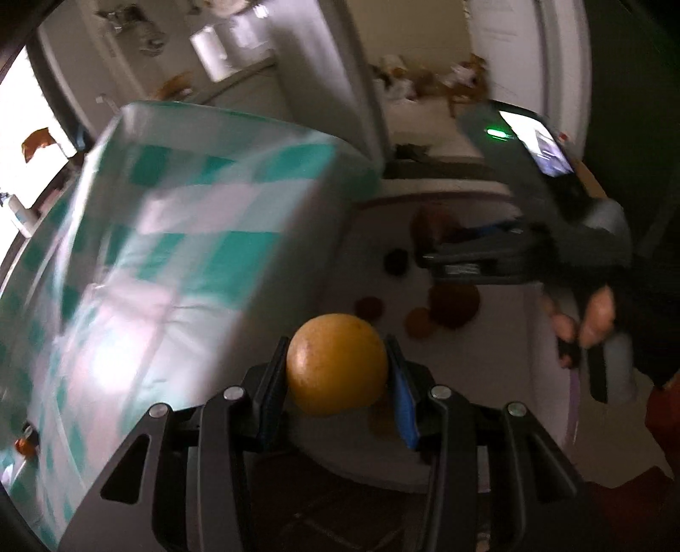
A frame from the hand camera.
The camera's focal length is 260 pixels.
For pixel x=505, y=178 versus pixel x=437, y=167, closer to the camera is pixel x=505, y=178.
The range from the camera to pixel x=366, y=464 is 8 in.
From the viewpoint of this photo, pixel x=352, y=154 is 9 in away.
